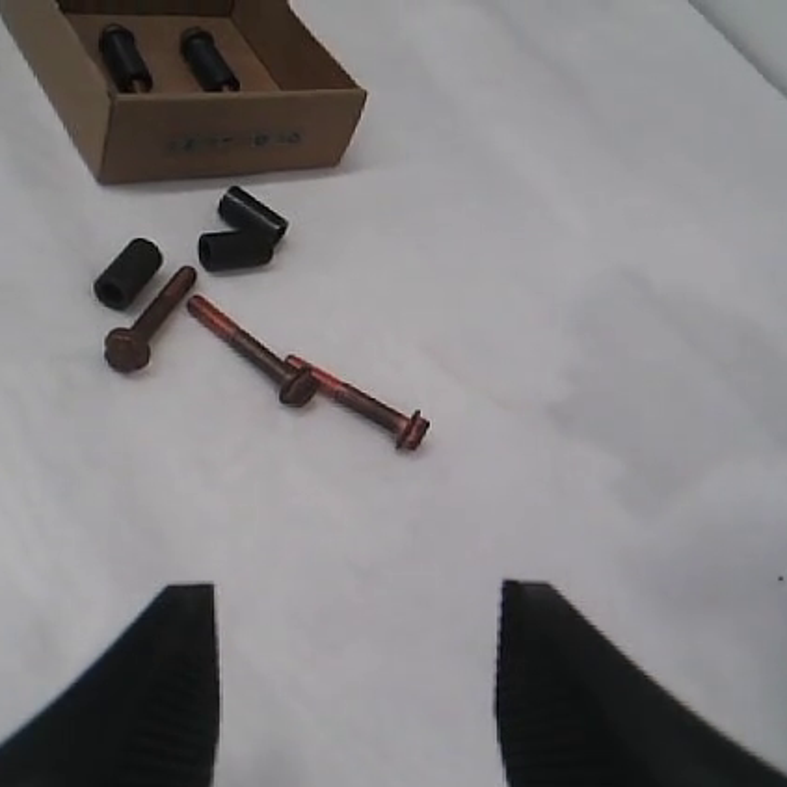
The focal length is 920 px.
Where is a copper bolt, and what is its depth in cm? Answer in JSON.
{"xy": [410, 428], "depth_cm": 41.6}
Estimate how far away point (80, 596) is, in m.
0.329
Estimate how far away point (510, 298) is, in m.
0.535
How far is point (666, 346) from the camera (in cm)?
55.9
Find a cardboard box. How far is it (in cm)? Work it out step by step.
Location: (294, 116)
Endpoints: (45, 92), (363, 92)
Span in pixels = 363 - 45 = 318 px
True span ≈ 16.2 cm
Distance from the camera = focal length · true span / span in pixels = 920 · 16.2 / 318 = 46.9 cm
